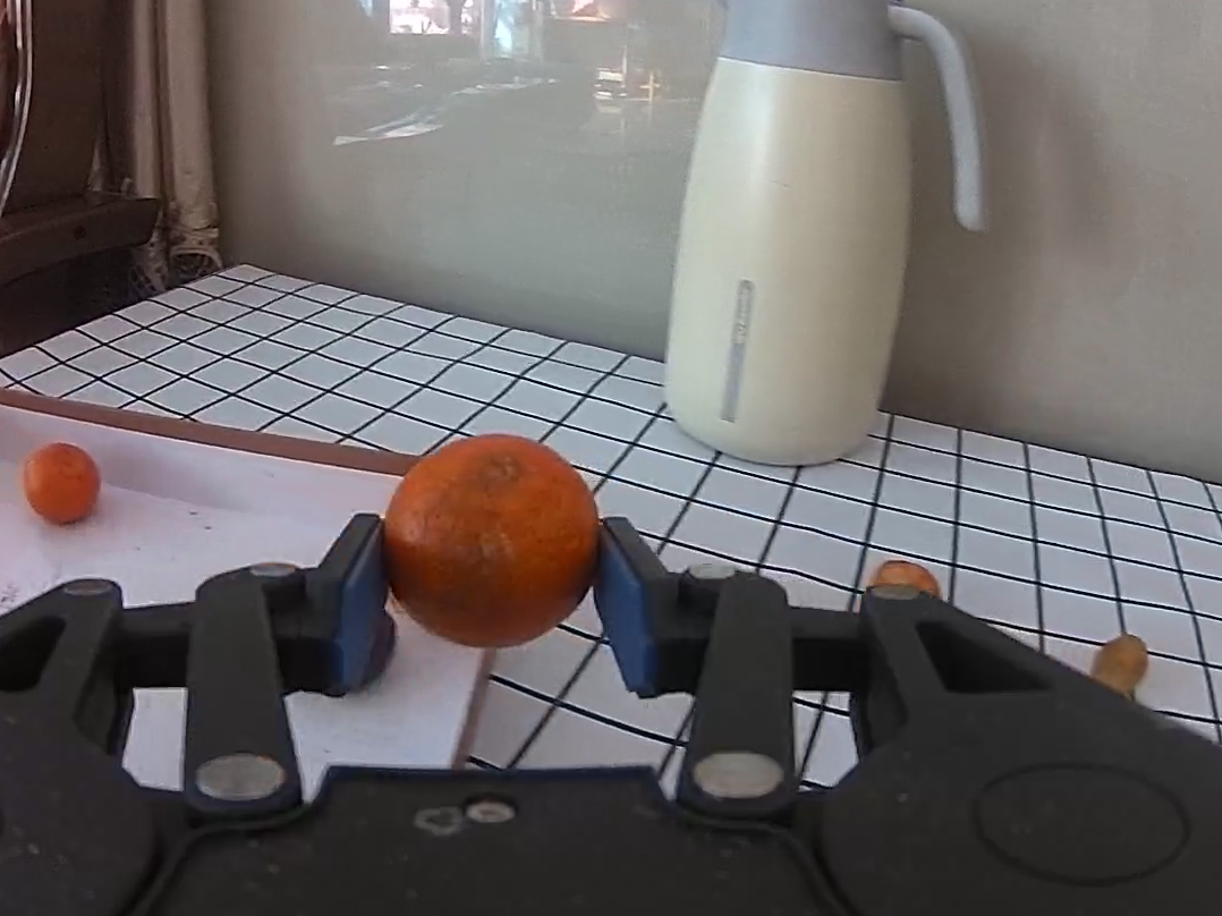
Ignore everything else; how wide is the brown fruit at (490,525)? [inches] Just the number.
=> 1.3
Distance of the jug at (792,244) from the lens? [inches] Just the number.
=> 16.6
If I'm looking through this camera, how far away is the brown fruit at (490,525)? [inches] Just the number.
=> 5.1
